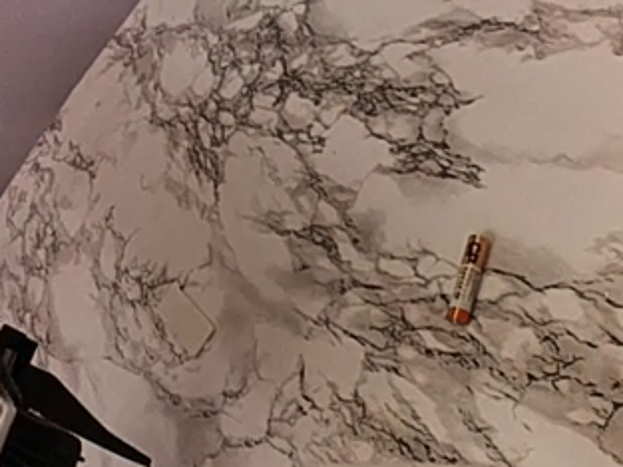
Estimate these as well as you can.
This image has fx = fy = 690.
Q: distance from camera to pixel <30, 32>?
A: Roughly 746 mm.
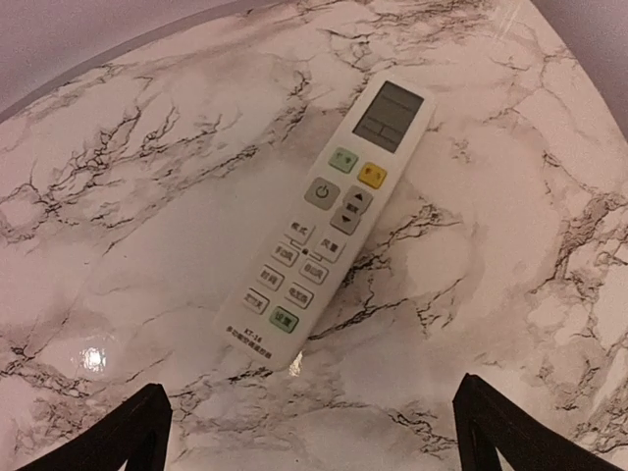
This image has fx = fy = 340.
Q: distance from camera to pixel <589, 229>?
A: Roughly 146 mm.
